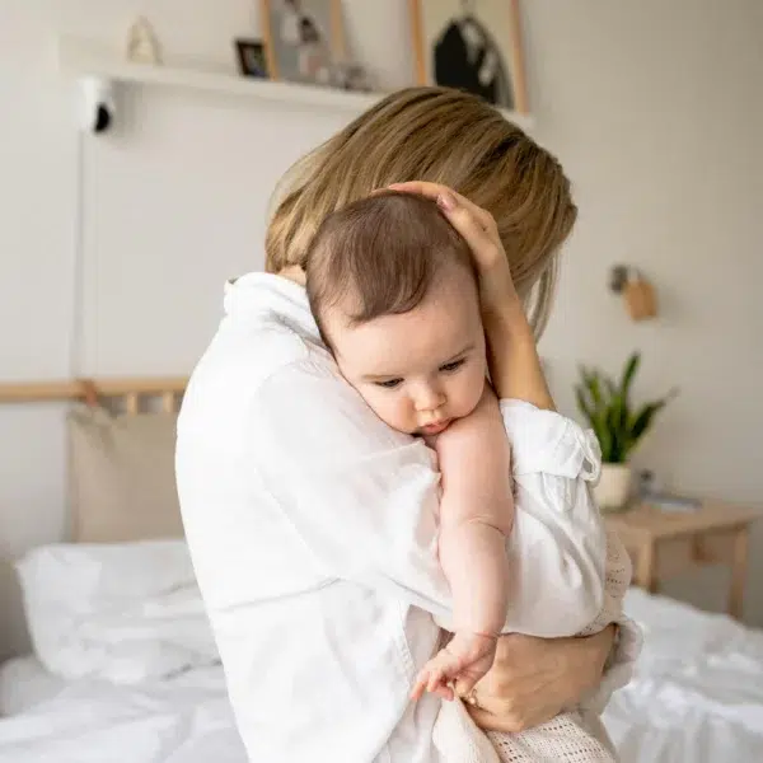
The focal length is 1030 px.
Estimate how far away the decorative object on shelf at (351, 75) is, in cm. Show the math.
Edges: (333, 79), (370, 79)
Actual span: about 9.9 cm
Apparent span = 370 - 333 = 37 px
Depth = focal length * actual span / apparent span = 1030 * 9.9 / 37 = 275.6 cm
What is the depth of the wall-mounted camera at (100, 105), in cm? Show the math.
Edges: (96, 76), (97, 135)
Actual span: about 13.5 cm
Apparent span = sqrt((97 - 96)^2 + (135 - 76)^2) = 59 px
Depth = focal length * actual span / apparent span = 1030 * 13.5 / 59 = 235.7 cm
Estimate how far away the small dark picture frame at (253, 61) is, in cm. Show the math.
Edges: (251, 38), (251, 78)
Actual span: about 9.9 cm
Apparent span = 78 - 38 = 40 px
Depth = focal length * actual span / apparent span = 1030 * 9.9 / 40 = 254.9 cm
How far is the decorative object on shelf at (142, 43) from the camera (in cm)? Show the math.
Edges: (142, 16), (142, 63)
Actual span: about 11.2 cm
Apparent span = 63 - 16 = 47 px
Depth = focal length * actual span / apparent span = 1030 * 11.2 / 47 = 245.4 cm
